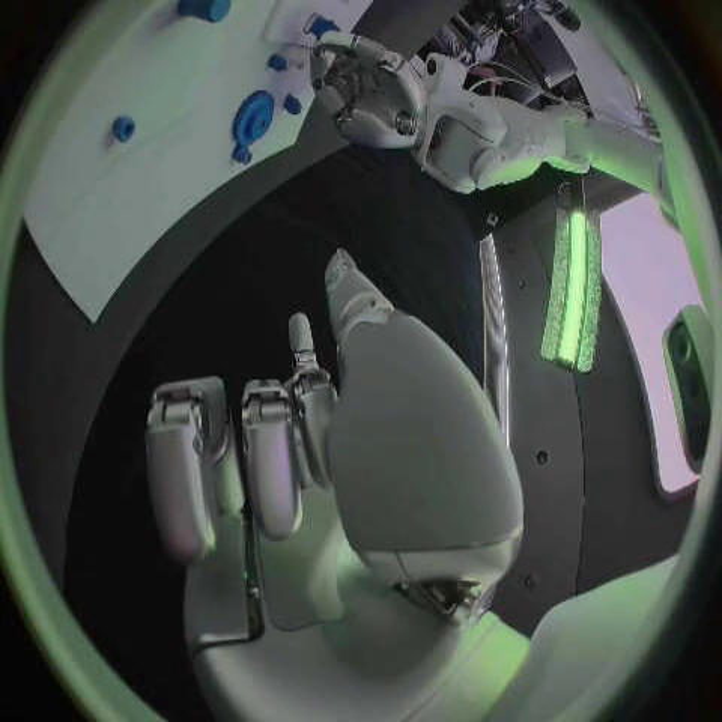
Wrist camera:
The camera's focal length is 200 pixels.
What's farther from the viewpoint: the point at 230,163 or the point at 256,157? Answer in a sentence.
I'd go with the point at 256,157.

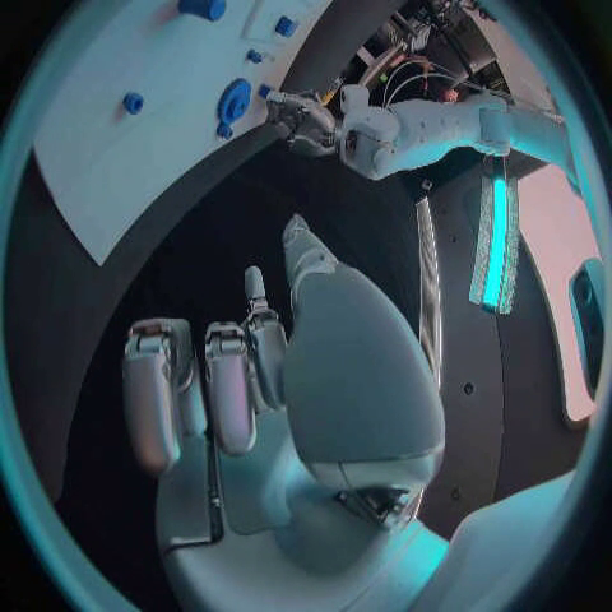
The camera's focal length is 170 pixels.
What's farther from the viewpoint: the point at 221,124 or the point at 176,144? Answer in a sentence.
I'd go with the point at 221,124.

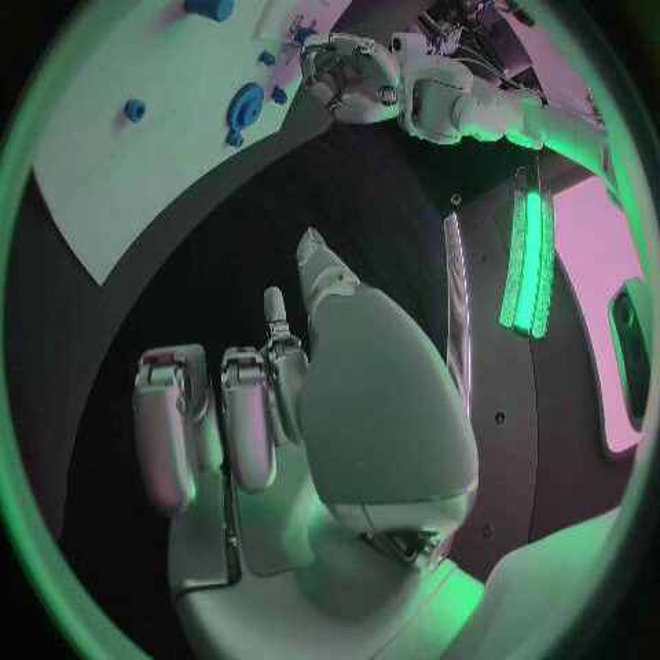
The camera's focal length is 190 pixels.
What's farther from the viewpoint: the point at 220,146 or the point at 189,158? Answer in a sentence.
I'd go with the point at 220,146.

